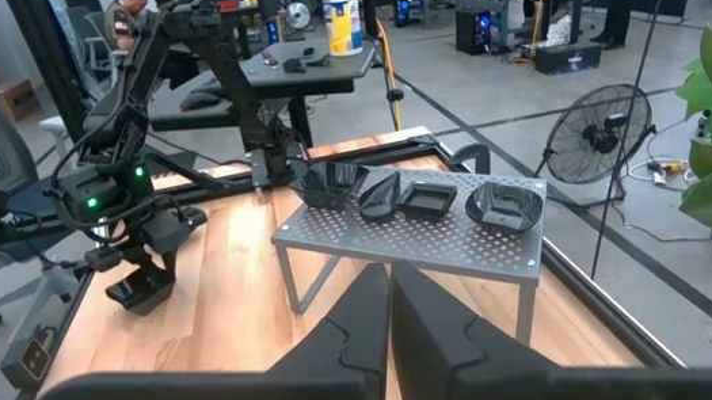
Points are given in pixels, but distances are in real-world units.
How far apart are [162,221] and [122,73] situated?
0.218 m

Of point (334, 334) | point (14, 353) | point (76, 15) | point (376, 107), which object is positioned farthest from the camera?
point (76, 15)

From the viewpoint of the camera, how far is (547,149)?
2.177 metres

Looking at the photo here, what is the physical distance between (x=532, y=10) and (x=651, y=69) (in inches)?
55.13

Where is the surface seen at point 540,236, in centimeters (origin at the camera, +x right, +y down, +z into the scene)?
(20.3, 4.0, 48.7)

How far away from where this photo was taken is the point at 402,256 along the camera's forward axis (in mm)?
502

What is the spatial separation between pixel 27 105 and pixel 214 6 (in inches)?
210.94

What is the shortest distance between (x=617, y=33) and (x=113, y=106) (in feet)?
16.672

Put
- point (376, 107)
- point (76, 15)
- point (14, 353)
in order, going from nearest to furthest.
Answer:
point (14, 353), point (376, 107), point (76, 15)

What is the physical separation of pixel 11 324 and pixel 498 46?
4.802 metres

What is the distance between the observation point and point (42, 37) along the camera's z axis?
0.739 m

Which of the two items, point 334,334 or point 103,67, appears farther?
point 103,67

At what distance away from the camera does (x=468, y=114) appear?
11.323 ft

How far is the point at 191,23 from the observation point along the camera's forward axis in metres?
0.688

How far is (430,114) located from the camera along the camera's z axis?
354.4cm

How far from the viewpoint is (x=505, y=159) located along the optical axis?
8.980 feet

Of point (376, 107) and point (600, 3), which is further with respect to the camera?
point (600, 3)

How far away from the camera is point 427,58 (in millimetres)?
5080

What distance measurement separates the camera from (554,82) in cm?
389.2

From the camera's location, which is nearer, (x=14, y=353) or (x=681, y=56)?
(x=14, y=353)

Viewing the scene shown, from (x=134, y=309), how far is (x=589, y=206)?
2.172 meters

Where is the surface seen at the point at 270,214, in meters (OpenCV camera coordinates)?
(-0.172, 0.030, 0.879)

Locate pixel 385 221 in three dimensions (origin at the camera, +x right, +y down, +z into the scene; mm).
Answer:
(37, 28, 558)
